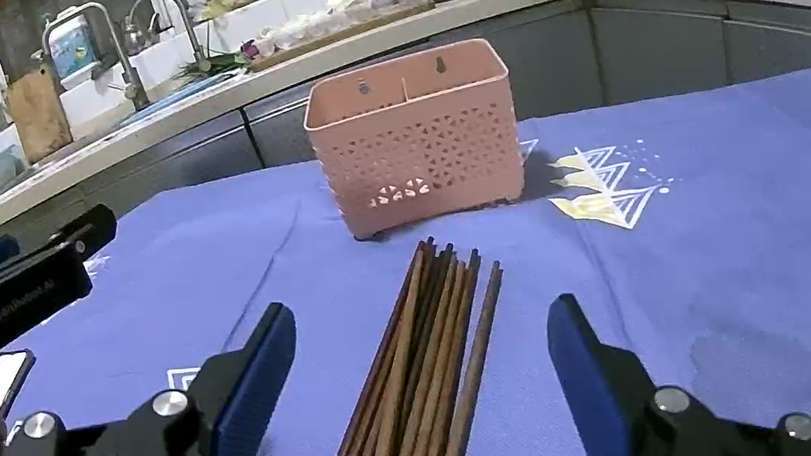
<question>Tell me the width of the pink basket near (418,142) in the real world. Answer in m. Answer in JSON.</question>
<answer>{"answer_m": 0.158}</answer>
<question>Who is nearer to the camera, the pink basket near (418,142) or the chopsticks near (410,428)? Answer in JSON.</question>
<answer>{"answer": "chopsticks"}</answer>
